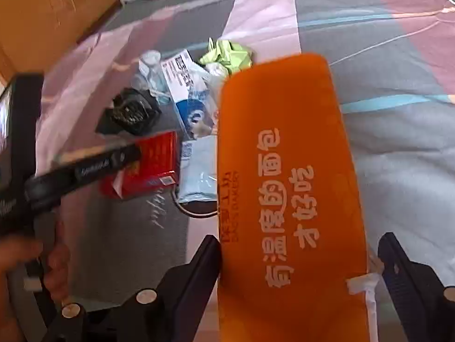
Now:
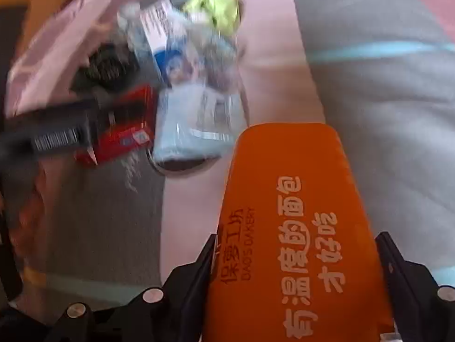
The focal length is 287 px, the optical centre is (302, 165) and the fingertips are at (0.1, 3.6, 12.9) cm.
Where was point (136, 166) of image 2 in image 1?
[161, 205]
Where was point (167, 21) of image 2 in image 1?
[188, 74]
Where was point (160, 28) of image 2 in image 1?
[181, 78]
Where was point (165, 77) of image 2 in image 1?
[187, 126]
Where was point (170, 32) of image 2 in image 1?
[190, 83]
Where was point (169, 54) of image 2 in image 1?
[190, 105]
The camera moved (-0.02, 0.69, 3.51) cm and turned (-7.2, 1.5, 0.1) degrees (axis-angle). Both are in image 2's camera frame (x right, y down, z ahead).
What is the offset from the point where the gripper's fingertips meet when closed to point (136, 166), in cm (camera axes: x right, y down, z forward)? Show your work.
Same point in image 1: (161, 205)
Lens distortion: too large to triangulate
Depth by eye ~ 21.9 cm
Right of the camera ~ -14.5 cm
Down from the camera ~ 0.1 cm
Offset = (right, down, depth) - fingertips = (-14.5, 0.1, 21.9) - (0.1, 3.6, 12.9) = (-14.6, -3.5, 9.0) cm
Between the fingers? no
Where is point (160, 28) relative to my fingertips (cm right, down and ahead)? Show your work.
Same point in image 1: (181, 78)
Lens distortion: too large to triangulate
Depth by eye ~ 24.8 cm
Right of the camera ~ -14.9 cm
Down from the camera ~ -14.3 cm
Offset = (right, down, depth) - fingertips = (-14.9, -14.3, 24.8) - (0.1, 3.6, 12.9) = (-15.0, -17.9, 11.9) cm
Between the fingers? no
